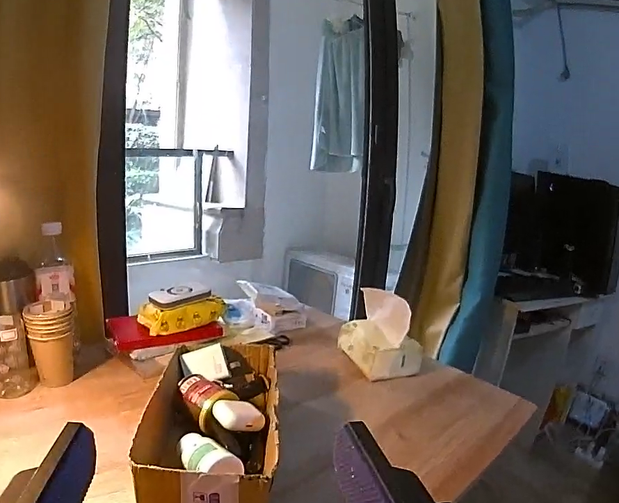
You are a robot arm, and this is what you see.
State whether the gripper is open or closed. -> The gripper is open, with a wide gap between its two fingers.
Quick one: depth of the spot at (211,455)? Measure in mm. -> 337
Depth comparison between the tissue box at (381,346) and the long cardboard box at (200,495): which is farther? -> tissue box
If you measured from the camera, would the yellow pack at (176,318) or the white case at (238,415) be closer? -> white case
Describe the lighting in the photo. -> Bright daylight from the window, dim on the right
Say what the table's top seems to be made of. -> The tabletop seems to be made of wood or a wood-look material.
